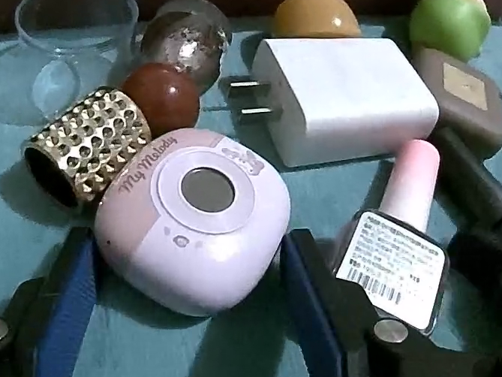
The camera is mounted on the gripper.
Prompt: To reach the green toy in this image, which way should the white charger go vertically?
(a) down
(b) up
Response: b

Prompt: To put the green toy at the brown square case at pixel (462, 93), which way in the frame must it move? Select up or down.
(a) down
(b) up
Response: a

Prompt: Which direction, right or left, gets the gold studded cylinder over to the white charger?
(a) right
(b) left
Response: a

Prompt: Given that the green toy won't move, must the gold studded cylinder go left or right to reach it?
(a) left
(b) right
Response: b

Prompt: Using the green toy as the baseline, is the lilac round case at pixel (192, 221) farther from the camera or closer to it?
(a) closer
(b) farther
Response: a

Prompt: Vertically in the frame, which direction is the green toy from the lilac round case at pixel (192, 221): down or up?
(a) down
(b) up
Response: b

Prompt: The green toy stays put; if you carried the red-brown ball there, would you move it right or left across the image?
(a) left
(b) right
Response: b

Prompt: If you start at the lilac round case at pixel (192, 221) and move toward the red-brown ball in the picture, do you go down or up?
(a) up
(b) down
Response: a

